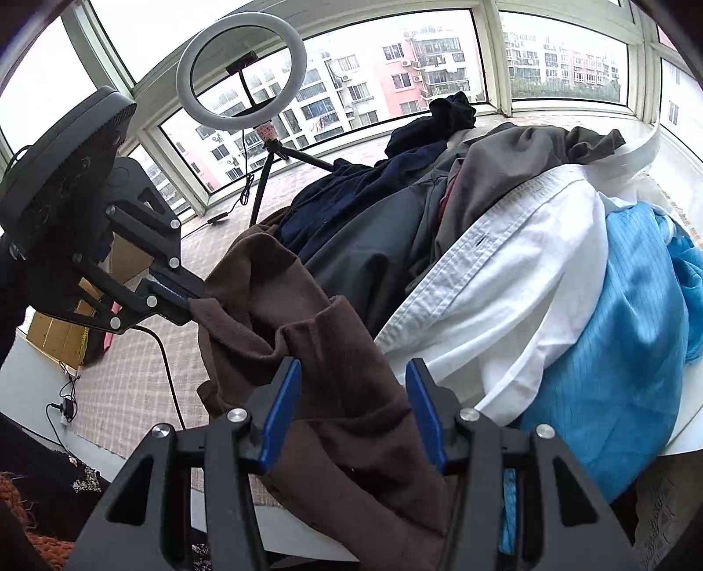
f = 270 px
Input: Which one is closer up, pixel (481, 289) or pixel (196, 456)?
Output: pixel (196, 456)
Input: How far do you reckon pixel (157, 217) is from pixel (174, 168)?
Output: 67.9 cm
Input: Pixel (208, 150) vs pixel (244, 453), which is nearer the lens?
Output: pixel (244, 453)
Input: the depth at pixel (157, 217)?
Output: 12.8 cm
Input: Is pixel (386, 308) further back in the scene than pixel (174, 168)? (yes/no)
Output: no
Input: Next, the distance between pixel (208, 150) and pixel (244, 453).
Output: 81.8 cm
